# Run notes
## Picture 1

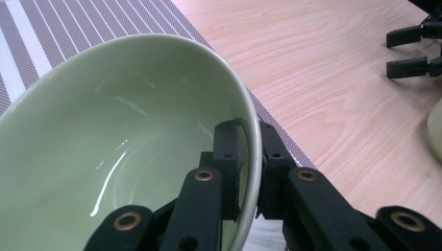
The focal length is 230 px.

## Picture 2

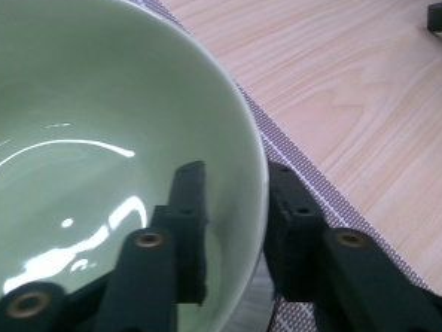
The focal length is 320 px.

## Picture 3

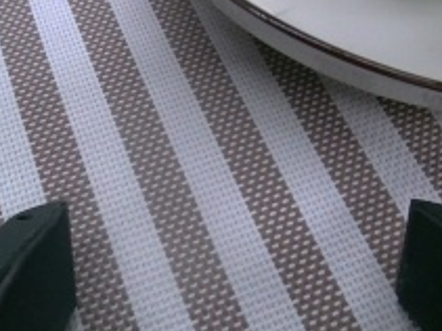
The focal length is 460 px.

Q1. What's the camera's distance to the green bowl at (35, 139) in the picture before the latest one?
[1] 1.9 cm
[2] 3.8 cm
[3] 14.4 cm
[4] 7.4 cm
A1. 3

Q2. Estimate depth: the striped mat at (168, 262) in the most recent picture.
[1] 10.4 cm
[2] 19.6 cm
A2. 1

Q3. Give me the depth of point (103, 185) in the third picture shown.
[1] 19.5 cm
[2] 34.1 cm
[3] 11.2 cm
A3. 3

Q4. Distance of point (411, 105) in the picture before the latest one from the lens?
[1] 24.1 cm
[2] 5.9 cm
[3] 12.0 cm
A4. 1

